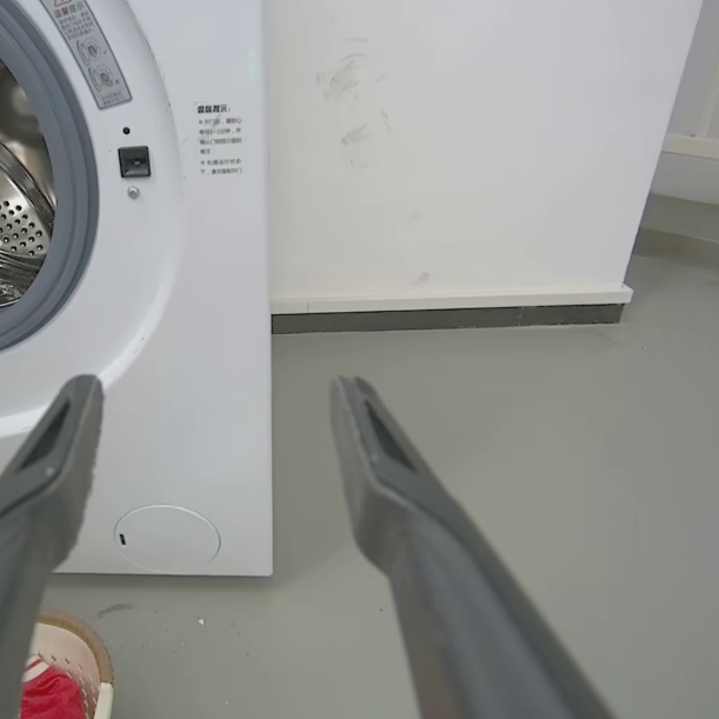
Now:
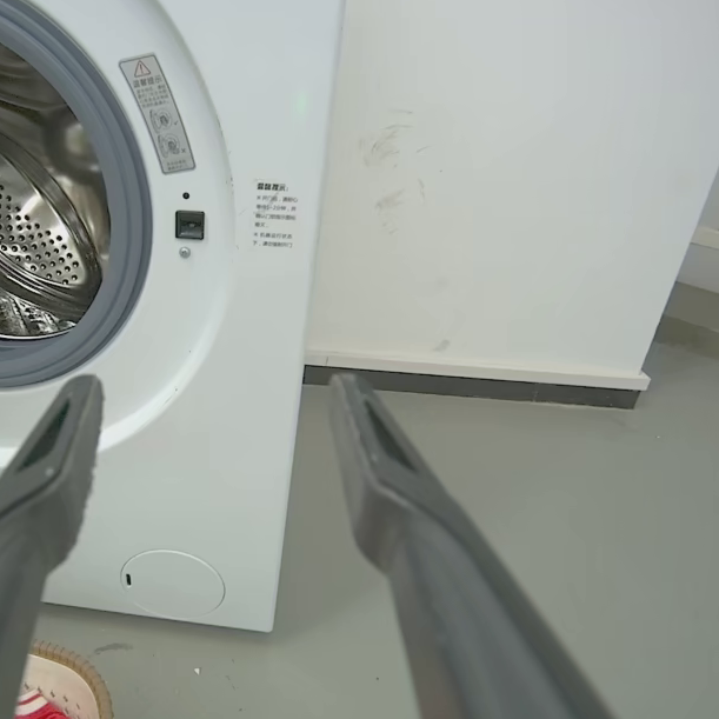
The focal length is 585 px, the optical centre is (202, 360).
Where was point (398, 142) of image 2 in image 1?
[356, 73]
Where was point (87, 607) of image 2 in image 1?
[84, 572]
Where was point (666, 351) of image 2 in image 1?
[647, 262]
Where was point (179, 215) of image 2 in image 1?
[122, 153]
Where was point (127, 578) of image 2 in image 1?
[121, 538]
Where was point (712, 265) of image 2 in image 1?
[686, 172]
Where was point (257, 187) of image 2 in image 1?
[197, 111]
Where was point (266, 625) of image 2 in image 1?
[265, 569]
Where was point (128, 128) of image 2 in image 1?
[57, 64]
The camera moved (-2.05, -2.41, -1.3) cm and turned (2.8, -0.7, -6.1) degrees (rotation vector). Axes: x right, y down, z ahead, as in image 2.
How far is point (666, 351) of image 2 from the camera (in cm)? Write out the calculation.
In image 1: (647, 262)
Lens distortion: too large to triangulate
Estimated depth ≈ 128.8 cm
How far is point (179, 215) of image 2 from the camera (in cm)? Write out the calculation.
In image 1: (122, 153)
Lens distortion: small
With the camera's turn undone = (122, 153) rotated by (-2.8, 0.7, 6.1) degrees = (151, 178)
Parallax in y = 178 - 215 = -37 px
Pixels from centre = 178 - 360 = -182 px
Depth = (focal length * move down - pixels from centre * move ahead) / parallax = (585 * (-2.41) - (-182) * (-1.3)) / (-37) = (-1409.85 - 236.6) / (-37) = -1646.45 / (-37) = 44.5 cm
